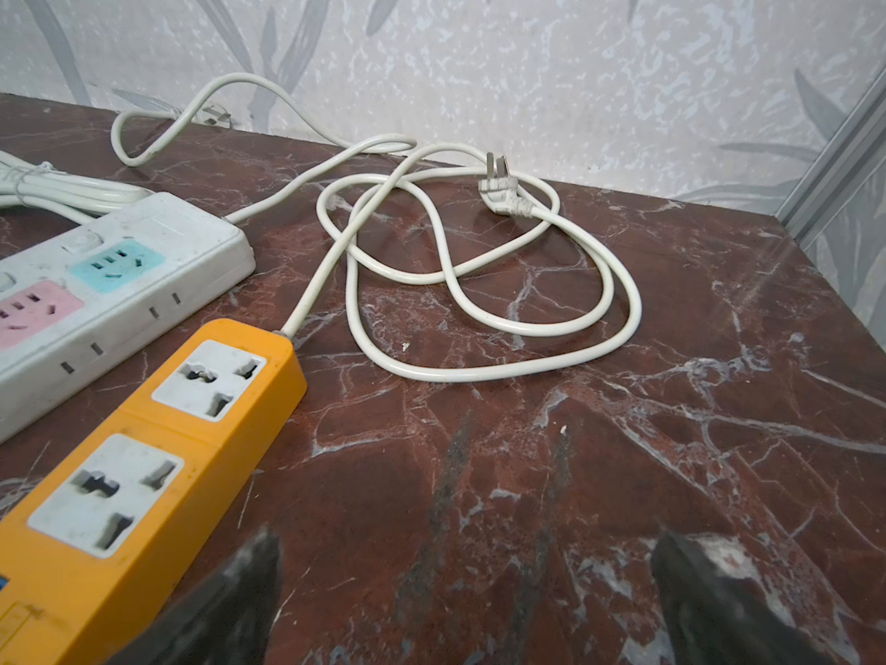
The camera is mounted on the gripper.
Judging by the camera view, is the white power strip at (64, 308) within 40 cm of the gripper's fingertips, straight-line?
Yes.
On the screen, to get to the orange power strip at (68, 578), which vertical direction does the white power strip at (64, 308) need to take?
Down.
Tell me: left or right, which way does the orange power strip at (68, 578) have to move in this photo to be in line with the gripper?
Right.
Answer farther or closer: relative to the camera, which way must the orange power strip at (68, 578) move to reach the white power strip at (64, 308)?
Farther.
